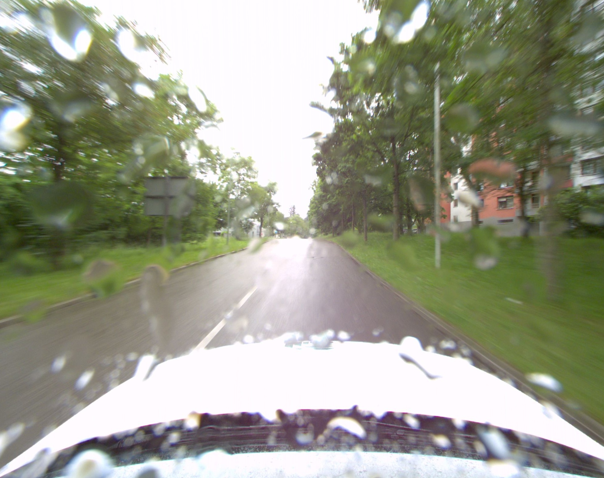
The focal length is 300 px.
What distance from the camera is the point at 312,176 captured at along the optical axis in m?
66.5

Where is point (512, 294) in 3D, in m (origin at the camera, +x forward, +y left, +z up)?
(5.57, -3.96, -1.03)

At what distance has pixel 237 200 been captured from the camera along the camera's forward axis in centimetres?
4019

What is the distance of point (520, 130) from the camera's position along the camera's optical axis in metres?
4.74

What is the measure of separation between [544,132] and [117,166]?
21985 millimetres

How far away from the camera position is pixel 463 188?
20.9 meters

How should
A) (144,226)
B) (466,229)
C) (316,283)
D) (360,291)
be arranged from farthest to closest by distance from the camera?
(144,226)
(466,229)
(316,283)
(360,291)

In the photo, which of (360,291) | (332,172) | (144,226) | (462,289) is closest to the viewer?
(462,289)

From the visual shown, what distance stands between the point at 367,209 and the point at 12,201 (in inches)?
972

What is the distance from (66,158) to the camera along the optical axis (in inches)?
431

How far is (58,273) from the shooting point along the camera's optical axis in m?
8.72

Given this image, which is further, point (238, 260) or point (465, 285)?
point (238, 260)

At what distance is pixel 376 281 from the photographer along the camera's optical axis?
851cm

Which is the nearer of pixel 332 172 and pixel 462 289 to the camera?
pixel 462 289

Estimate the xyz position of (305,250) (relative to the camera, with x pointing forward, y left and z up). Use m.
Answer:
(21.89, -0.28, -0.79)

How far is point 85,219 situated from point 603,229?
31.1m

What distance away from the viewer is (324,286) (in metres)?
8.01

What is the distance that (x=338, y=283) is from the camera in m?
8.33

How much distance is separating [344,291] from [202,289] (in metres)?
3.54

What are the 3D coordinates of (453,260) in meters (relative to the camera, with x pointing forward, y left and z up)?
(9.76, -4.99, -0.70)

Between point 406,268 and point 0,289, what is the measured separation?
1047cm

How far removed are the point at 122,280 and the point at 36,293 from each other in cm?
224
